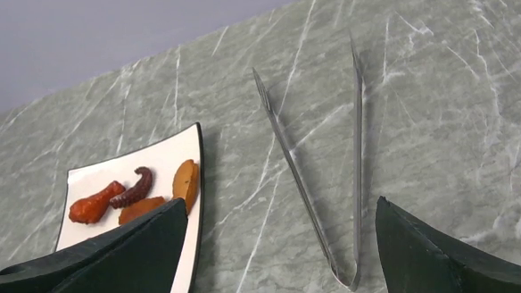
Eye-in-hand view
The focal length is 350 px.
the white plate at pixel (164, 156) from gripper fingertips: 32.3 cm
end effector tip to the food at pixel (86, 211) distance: 36.3 cm
